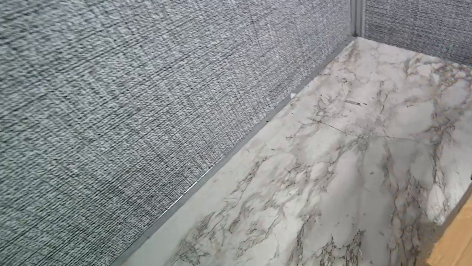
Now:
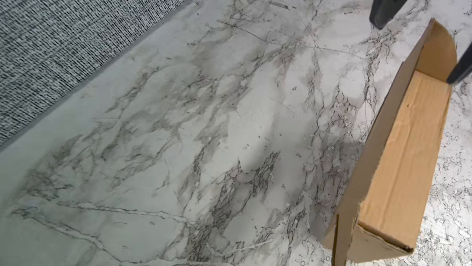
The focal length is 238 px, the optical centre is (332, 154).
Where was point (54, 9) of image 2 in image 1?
[207, 121]
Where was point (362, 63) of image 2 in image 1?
[427, 149]
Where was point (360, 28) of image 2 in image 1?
[421, 118]
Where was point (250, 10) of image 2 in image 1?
[331, 108]
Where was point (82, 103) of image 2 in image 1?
[215, 186]
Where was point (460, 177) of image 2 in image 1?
out of view
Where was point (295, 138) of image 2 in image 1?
[377, 218]
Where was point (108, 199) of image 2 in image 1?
out of view
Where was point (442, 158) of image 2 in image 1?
out of view
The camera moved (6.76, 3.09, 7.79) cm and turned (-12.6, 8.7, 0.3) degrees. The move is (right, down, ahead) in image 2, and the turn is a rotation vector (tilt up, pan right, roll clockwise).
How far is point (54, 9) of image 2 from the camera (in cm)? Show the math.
Same point in image 1: (207, 121)
Lens distortion: small, but non-square pixels can throw off triangulation
Estimated depth ≈ 32.9 cm
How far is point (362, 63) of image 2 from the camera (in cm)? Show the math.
Same point in image 1: (427, 149)
Lens distortion: small, but non-square pixels can throw off triangulation
Estimated depth ≈ 42.0 cm
